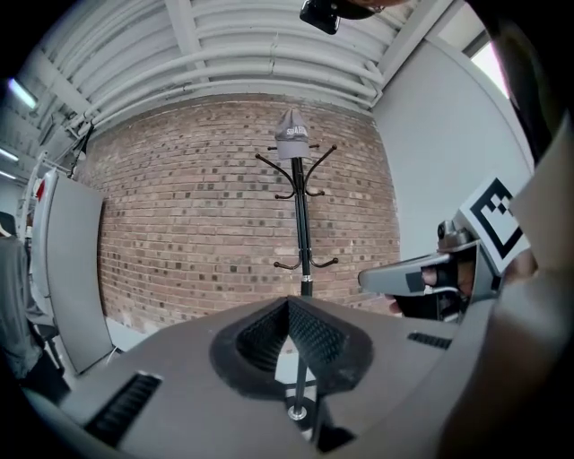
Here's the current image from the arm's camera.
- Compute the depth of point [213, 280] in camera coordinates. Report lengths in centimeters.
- Roughly 77.8 centimetres from the viewpoint.
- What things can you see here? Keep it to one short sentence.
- I can see a coat rack, a cap, a brick wall, ceiling pipes, a square black-and-white marker and part of a gripper.
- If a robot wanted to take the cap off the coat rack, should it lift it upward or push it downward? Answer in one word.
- Upward
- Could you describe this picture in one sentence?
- A wide-angle view past a gripper's dark jaws shows a black coat rack with a grey cap on top, standing before a brick wall under a white ceiling with pipes.
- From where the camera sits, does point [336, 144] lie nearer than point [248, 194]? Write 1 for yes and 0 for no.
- 0
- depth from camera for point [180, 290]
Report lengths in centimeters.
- Looks like 73.2 centimetres.
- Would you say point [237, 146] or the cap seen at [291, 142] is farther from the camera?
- Point [237, 146] is further.
